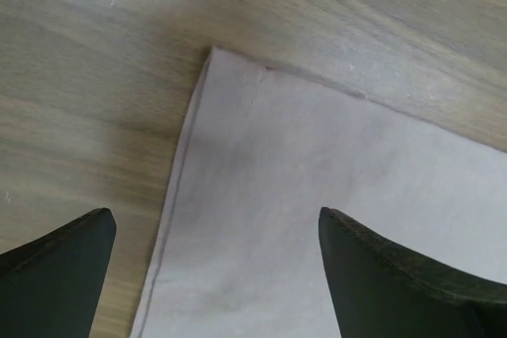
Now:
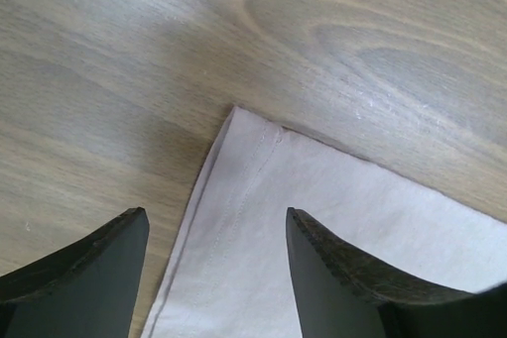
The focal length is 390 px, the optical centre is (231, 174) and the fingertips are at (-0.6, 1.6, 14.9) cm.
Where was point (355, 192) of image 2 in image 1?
[348, 132]
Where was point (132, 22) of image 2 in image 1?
out of view
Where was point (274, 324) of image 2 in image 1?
[276, 279]
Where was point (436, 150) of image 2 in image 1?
[429, 79]
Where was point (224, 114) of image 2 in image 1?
[202, 58]
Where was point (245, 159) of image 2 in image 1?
[229, 105]
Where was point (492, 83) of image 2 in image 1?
[485, 1]
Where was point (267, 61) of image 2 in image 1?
out of view
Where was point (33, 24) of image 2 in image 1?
out of view
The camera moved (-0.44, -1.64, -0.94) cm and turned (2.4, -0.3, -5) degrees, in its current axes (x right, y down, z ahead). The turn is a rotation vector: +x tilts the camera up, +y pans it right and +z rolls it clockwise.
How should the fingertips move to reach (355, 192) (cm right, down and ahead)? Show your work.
Same point in image 1: (348, 132)
Lens distortion: small
Without the rotation = (348, 132) rotated by (-2.4, 0.3, 5) degrees = (352, 159)
Disparity in y = 159 − 192 = -33 px
Pixels from centre = 159 − 174 = -15 px
Depth = (focal length × move down − pixels from centre × move ahead) / disparity = (390 × (-1.64) − (-15) × (-0.94)) / (-33) = (-639.6 − 14.1) / (-33) = -653.7 / (-33) = 19.8 cm
Right of the camera = (x − centre x) × depth / focal length = (355 − 231) × 19.8 / 390 = 6.3 cm
Down from the camera = (y − centre y) × depth / focal length = (192 − 174) × 19.8 / 390 = 0.9 cm
From the fingertips = (right, down, depth) − fingertips = (6.3, 0.9, 19.8) − (-0.6, 1.6, 14.9) = (6.9, -0.7, 4.9) cm
If I closed now, would that point be between the fingertips? no
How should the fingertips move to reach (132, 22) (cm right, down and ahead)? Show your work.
Same point in image 1: out of view, so can't triangulate
Depth ≈ 16.6 cm
Right of the camera = (x − centre x) × depth / focal length = (132 − 231) × 16.6 / 390 = -4.2 cm
Down from the camera = (y − centre y) × depth / focal length = (22 − 174) × 16.6 / 390 = -6.5 cm
From the fingertips = (right, down, depth) − fingertips = (-4.2, -6.5, 16.6) − (-0.6, 1.6, 14.9) = (-3.6, -8.1, 1.7) cm
If I closed now, would that point be between the fingertips? no
